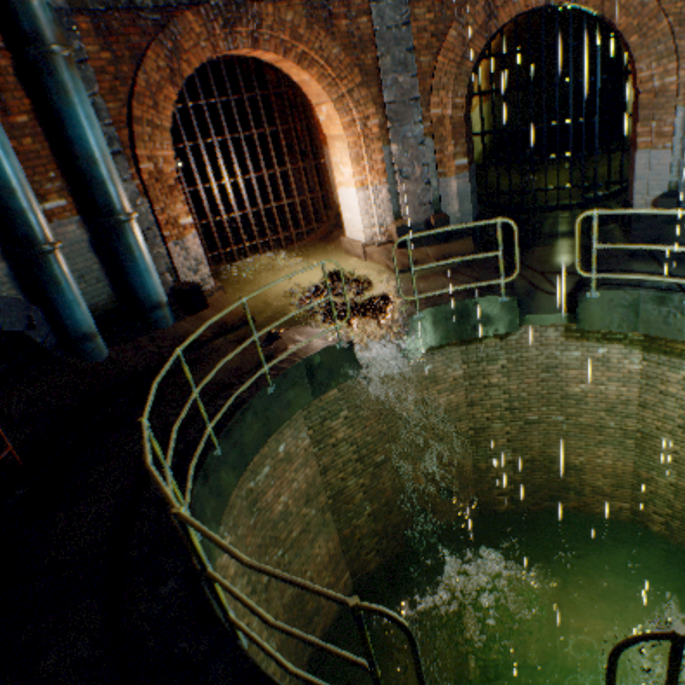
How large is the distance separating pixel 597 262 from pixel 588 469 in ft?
13.1

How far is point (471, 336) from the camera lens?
9.34m

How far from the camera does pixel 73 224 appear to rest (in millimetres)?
9243

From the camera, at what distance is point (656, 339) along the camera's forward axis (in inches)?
331

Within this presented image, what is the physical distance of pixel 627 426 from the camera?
935cm

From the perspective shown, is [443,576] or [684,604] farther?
[443,576]

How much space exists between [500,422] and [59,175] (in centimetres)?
819

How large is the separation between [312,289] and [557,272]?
16.1 feet

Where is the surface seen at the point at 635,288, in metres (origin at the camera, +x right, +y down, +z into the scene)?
(4.57, -0.84, 8.18)

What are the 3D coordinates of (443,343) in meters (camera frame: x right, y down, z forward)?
(1.77, 0.05, 9.34)

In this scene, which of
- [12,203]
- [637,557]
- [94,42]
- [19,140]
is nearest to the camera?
[12,203]

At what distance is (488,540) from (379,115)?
9089 mm

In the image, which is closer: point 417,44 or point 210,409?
point 210,409

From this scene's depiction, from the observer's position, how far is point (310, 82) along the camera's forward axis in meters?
11.1

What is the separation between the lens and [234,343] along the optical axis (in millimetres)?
9295

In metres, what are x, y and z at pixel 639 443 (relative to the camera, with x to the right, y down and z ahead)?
(5.45, 1.85, 9.33)

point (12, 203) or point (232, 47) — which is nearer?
point (12, 203)

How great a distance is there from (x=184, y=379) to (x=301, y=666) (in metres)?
5.04

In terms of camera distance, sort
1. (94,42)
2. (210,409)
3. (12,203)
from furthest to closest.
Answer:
(94,42) > (12,203) > (210,409)

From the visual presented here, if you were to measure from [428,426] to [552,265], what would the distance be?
3920 mm

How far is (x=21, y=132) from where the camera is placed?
28.4 feet

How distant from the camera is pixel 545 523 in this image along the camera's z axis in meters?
11.2

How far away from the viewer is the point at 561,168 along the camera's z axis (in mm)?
19138
